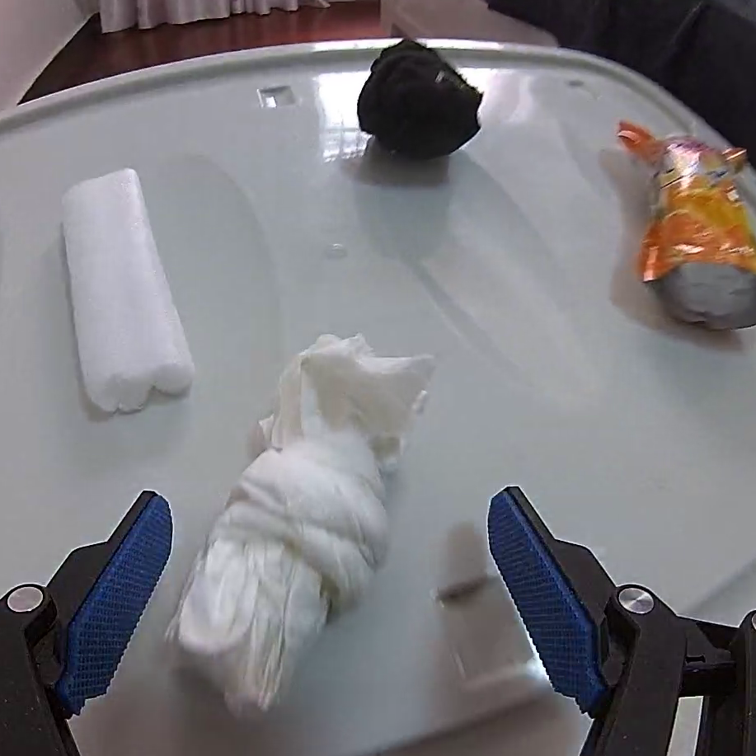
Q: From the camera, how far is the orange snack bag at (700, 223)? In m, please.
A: The orange snack bag at (700, 223) sits about 0.156 m away.
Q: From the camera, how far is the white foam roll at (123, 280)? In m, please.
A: The white foam roll at (123, 280) sits about 0.161 m away.
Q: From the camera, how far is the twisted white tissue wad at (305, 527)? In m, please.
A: The twisted white tissue wad at (305, 527) sits about 0.103 m away.
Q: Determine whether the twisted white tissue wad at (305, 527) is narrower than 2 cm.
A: no
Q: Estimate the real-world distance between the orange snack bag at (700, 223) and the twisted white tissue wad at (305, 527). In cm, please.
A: About 18.7 cm.
